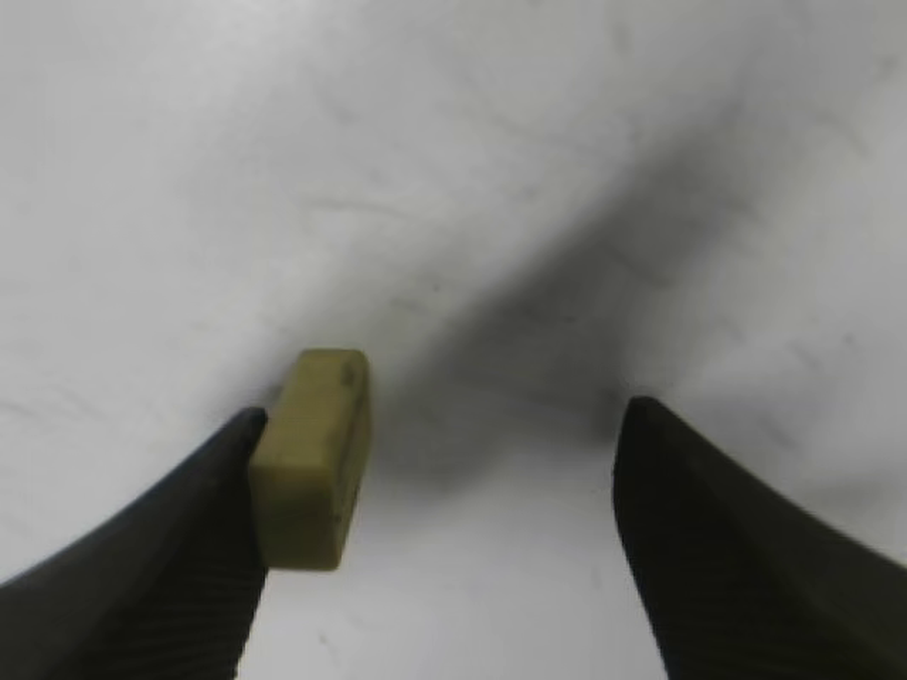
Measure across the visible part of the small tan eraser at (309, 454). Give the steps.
True span ≈ 3.7 cm
Edge pixels: (280, 568), (337, 349)
Apparent span = sqrt((337 - 280)^2 + (568 - 349)^2) = 226 px
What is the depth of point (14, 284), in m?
0.123
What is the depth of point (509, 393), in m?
0.127
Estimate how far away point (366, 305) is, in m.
0.120
